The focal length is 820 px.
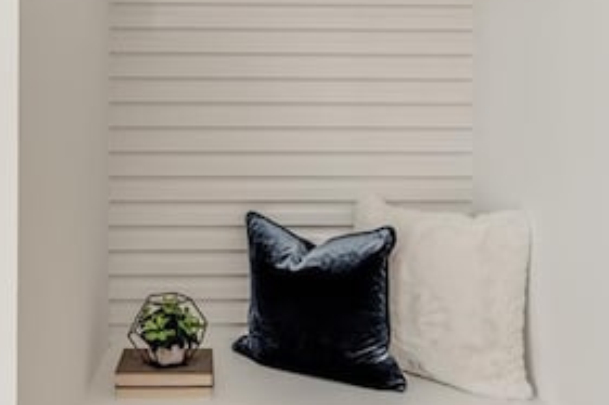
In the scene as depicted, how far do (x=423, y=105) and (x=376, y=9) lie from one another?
10.7 inches

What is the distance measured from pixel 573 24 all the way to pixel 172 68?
948 mm

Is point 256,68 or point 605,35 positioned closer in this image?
point 605,35

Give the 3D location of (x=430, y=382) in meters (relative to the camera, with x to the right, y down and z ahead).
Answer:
(0.27, 0.39, 1.86)

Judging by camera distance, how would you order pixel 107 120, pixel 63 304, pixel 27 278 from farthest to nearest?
pixel 107 120, pixel 63 304, pixel 27 278

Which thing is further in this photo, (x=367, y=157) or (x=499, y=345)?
(x=367, y=157)

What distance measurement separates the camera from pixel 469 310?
1.80 meters

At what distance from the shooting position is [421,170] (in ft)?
7.04

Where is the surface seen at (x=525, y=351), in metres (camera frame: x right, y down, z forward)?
(0.46, 0.31, 1.84)

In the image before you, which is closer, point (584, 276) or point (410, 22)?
point (584, 276)

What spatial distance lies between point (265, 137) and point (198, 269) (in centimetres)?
38

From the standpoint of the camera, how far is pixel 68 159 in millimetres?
1450

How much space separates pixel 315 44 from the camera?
209 centimetres

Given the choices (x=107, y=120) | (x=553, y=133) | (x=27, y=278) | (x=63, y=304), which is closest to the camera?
(x=27, y=278)

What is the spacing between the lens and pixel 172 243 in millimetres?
2078

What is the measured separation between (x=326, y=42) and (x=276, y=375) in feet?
2.73

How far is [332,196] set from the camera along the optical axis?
212 cm

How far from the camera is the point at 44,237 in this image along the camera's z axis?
1246mm

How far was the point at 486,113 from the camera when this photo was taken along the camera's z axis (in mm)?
2055

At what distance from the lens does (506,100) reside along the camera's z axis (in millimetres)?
1926

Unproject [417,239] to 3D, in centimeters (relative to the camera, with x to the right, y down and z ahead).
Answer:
(24, 8, 185)

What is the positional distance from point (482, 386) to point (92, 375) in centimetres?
83

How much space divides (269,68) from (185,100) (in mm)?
230
